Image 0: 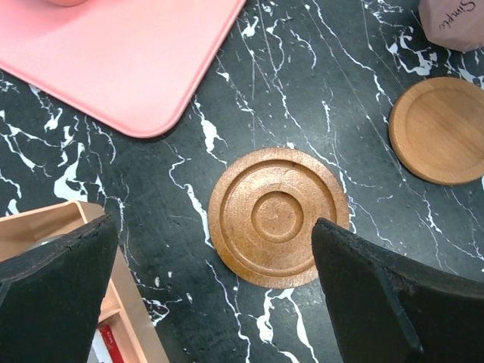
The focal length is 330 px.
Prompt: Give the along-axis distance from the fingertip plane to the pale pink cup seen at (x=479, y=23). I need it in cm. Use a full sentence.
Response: To be level with the pale pink cup seen at (x=479, y=23), the gripper must still advance 15.9 cm.

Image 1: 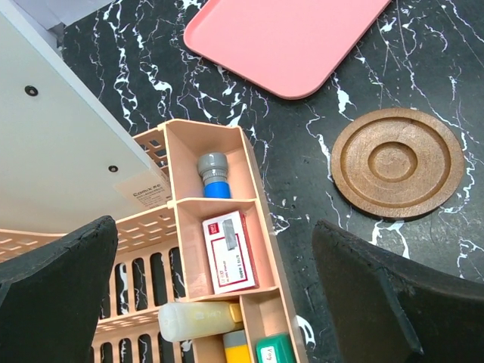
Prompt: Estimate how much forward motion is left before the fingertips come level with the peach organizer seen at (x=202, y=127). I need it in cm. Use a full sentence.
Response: Along where the gripper points, the separation between its tips and the peach organizer seen at (x=202, y=127) is 16.9 cm.

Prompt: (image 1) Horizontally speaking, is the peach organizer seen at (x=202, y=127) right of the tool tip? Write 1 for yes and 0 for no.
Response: 0

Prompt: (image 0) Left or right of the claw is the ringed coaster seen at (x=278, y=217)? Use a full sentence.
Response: For alignment with the ringed coaster seen at (x=278, y=217), the direction of travel is right.

